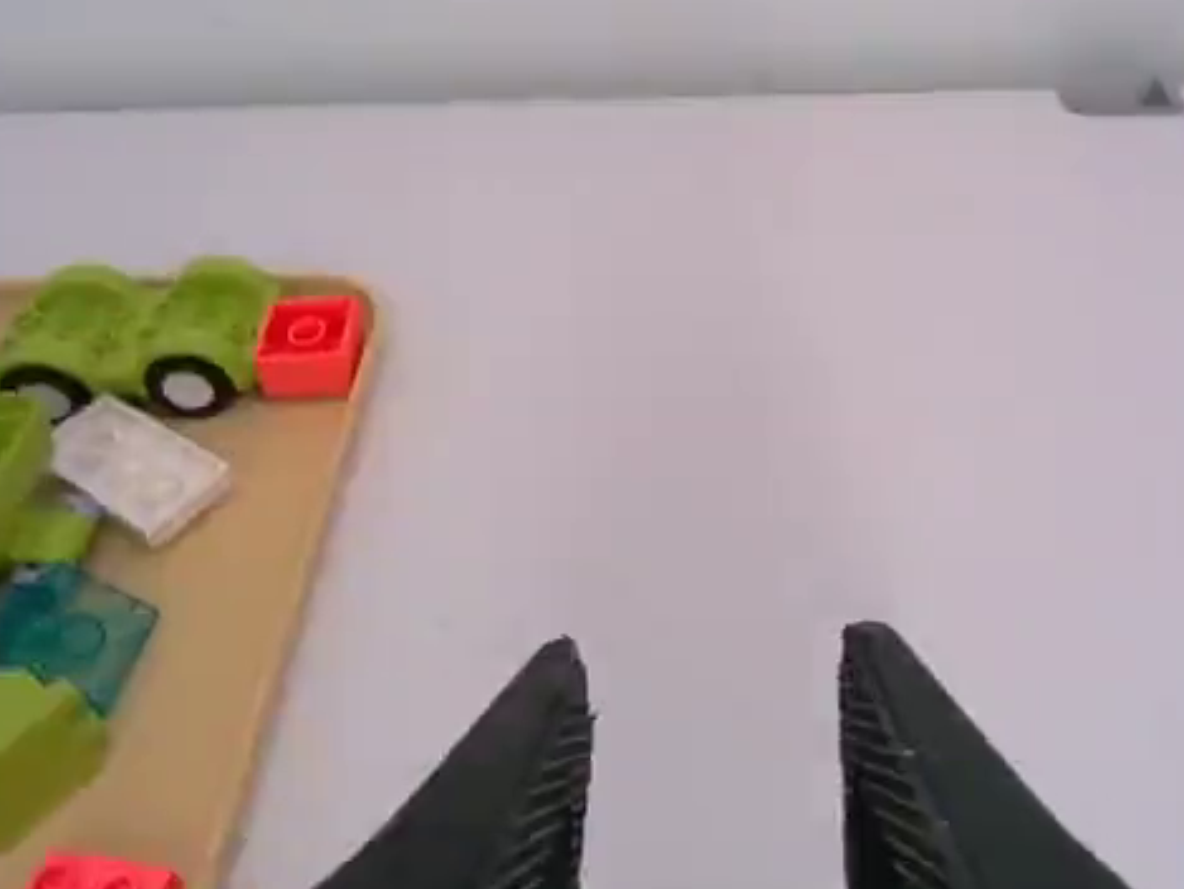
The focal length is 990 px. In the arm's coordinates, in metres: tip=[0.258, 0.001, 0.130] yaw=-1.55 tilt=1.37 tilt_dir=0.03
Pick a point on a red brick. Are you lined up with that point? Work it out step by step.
Red brick: pixel (309, 344)
Where the gripper would land if lowered straight down: below the picture
Error right in the picture ≈ -0.148 m
Error up in the picture ≈ 0.221 m
Picture right, in the arm's axes = (cos(yaw), sin(yaw)) = (cos(-1.55), sin(-1.55)) = (0.021, -1.000)
Picture up, in the arm's axes = (-sin(yaw), cos(yaw)) = (1.000, 0.021)
Move = error right · picture right + error up · picture up = -0.148 · (0.021, -1.000) + 0.221 · (1.000, 0.021) = (0.218, 0.153) m
Target = tip + move = (0.258, 0.001) + (0.218, 0.153) = (0.476, 0.154) m
Distance to move = √(0.218² + 0.153²) = 0.266 m
Lined up (within 0.02 m)? 0.266 ≥ 0.02, so no
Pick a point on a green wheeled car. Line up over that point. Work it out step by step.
Green wheeled car: pixel (132, 329)
Where the gripper would land if lowered straight down: below the picture
Error right in the picture ≈ -0.213 m
Error up in the picture ≈ 0.224 m
Picture right, in the arm's axes = (cos(yaw), sin(yaw)) = (cos(-1.55), sin(-1.55)) = (0.021, -1.000)
Picture up, in the arm's axes = (-sin(yaw), cos(yaw)) = (1.000, 0.021)
Move = error right · picture right + error up · picture up = -0.213 · (0.021, -1.000) + 0.224 · (1.000, 0.021) = (0.220, 0.218) m
Target = tip + move = (0.258, 0.001) + (0.220, 0.218) = (0.478, 0.219) m
Distance to move = √(0.220² + 0.218²) = 0.310 m
Lined up before moving (within 0.02 m)? 0.310 ≥ 0.02, so no
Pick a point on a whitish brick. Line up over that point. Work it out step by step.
Whitish brick: pixel (140, 463)
Where the gripper would land if lowered straight down: below the picture
Error right in the picture ≈ -0.191 m
Error up in the picture ≈ 0.171 m
Picture right, in the arm's axes = (cos(yaw), sin(yaw)) = (cos(-1.55), sin(-1.55)) = (0.021, -1.000)
Picture up, in the arm's axes = (-sin(yaw), cos(yaw)) = (1.000, 0.021)
Move = error right · picture right + error up · picture up = -0.191 · (0.021, -1.000) + 0.171 · (1.000, 0.021) = (0.167, 0.195) m
Target = tip + move = (0.258, 0.001) + (0.167, 0.195) = (0.425, 0.196) m
Distance to move = √(0.167² + 0.195²) = 0.257 m
Lined up before moving (within 0.02 m)? 0.257 ≥ 0.02, so no
